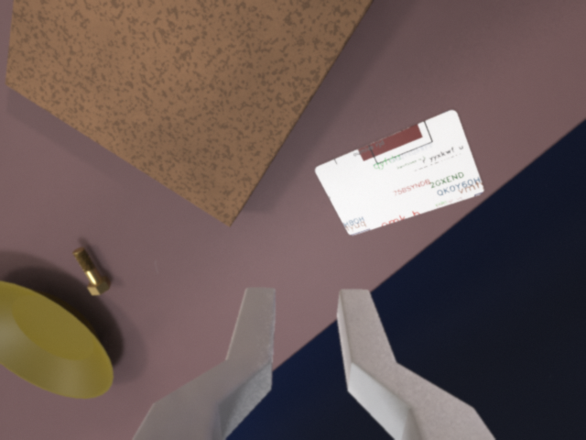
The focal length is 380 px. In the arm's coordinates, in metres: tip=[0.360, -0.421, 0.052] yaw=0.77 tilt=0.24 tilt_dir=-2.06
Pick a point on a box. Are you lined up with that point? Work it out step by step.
Box: at (181, 81)
Spot straight below the gripper: (349, 154)
Error right in the image ≈ -0.093 m
Error up in the image ≈ 0.040 m
Image right, in the arm's axes = (cos(yaw), sin(yaw)) = (cos(0.77), sin(0.77)) = (0.718, 0.696)
Image up, in the arm's axes = (-sin(yaw), cos(yaw)) = (-0.696, 0.718)
Move = error right × image right + error up × image up = -0.093 × (0.718, 0.696) + 0.040 × (-0.696, 0.718) = (-0.095, -0.036) m
Goal = tip + move = (0.360, -0.421) + (-0.095, -0.036) = (0.265, -0.457) m
Distance to move = √((-0.095)² + (-0.036)²) = 0.102 m
Lined up (within 0.02 m)? 0.102 ≥ 0.02, so no
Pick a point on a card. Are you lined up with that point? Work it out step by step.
Card: at (402, 174)
Spot straight below the gripper: (349, 154)
Error right in the image ≈ 0.033 m
Error up in the image ≈ -0.009 m
Image right, in the arm's axes = (cos(yaw), sin(yaw)) = (cos(0.77), sin(0.77)) = (0.718, 0.696)
Image up, in the arm's axes = (-sin(yaw), cos(yaw)) = (-0.696, 0.718)
Move = error right × image right + error up × image up = 0.033 × (0.718, 0.696) + (-0.009) × (-0.696, 0.718) = (0.030, 0.017) m
Goal = tip + move = (0.360, -0.421) + (0.030, 0.017) = (0.390, -0.404) m
Distance to move = √(0.030² + 0.017²) = 0.034 m
Lined up (within 0.02 m)? 0.034 ≥ 0.02, so no
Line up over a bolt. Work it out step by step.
Bolt: at (92, 272)
Spot straight below the gripper: (349, 154)
Error right in the image ≈ -0.206 m
Error up in the image ≈ -0.128 m
Image right, in the arm's axes = (cos(yaw), sin(yaw)) = (cos(0.77), sin(0.77)) = (0.718, 0.696)
Image up, in the arm's axes = (-sin(yaw), cos(yaw)) = (-0.696, 0.718)
Move = error right × image right + error up × image up = -0.206 × (0.718, 0.696) + (-0.128) × (-0.696, 0.718) = (-0.059, -0.235) m
Goal = tip + move = (0.360, -0.421) + (-0.059, -0.235) = (0.301, -0.656) m
Distance to move = √((-0.059)² + (-0.235)²) = 0.242 m
Already lined up (within 0.02 m)? 0.242 ≥ 0.02, so no
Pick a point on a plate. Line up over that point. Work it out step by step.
Plate: at (51, 344)
Spot straight below the gripper: (349, 154)
Error right in the image ≈ -0.297 m
Error up in the image ≈ -0.254 m
Image right, in the arm's axes = (cos(yaw), sin(yaw)) = (cos(0.77), sin(0.77)) = (0.718, 0.696)
Image up, in the arm's axes = (-sin(yaw), cos(yaw)) = (-0.696, 0.718)
Move = error right × image right + error up × image up = -0.297 × (0.718, 0.696) + (-0.254) × (-0.696, 0.718) = (-0.036, -0.389) m
Goal = tip + move = (0.360, -0.421) + (-0.036, -0.389) = (0.324, -0.810) m
Distance to move = √((-0.036)² + (-0.389)²) = 0.391 m
Already lined up (within 0.02 m)? 0.391 ≥ 0.02, so no
